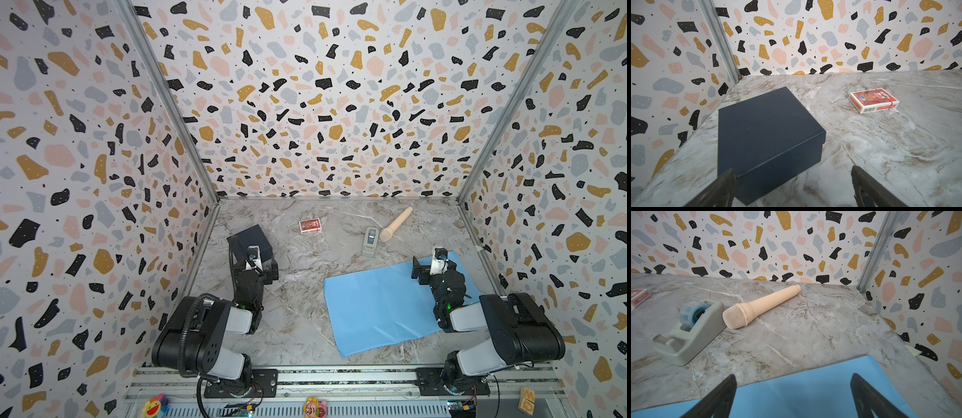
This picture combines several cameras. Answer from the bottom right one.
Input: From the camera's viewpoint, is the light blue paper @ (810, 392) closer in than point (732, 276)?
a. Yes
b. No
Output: a
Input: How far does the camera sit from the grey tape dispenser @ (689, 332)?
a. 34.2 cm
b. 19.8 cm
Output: b
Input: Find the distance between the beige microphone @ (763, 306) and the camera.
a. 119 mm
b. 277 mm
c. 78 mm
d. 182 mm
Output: b
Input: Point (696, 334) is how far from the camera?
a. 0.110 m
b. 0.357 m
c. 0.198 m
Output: c
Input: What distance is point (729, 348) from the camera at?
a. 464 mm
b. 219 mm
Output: b
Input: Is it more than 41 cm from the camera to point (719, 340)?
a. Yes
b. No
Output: b
